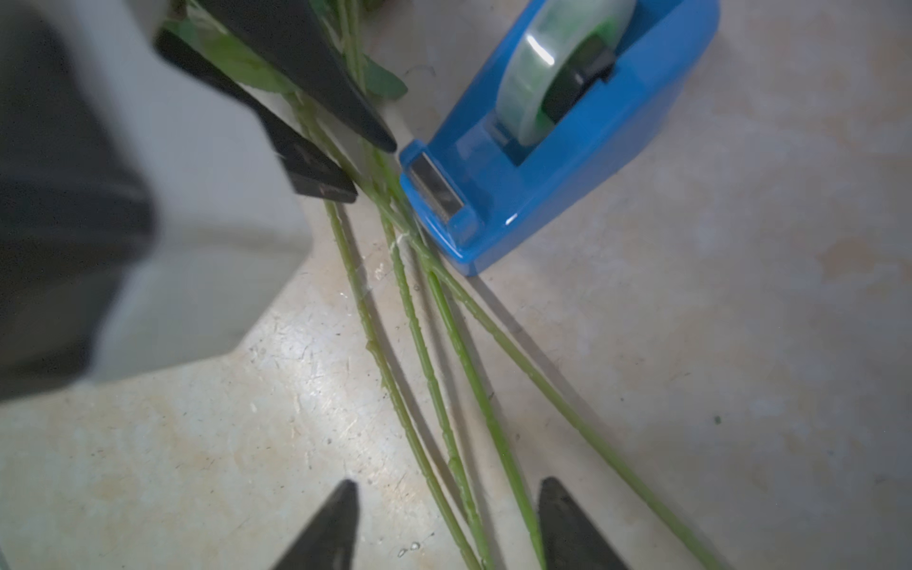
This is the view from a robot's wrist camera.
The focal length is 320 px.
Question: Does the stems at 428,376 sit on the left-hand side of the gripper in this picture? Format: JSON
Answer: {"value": true}

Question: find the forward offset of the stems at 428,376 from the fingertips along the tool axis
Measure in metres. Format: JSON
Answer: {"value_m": 0.055}

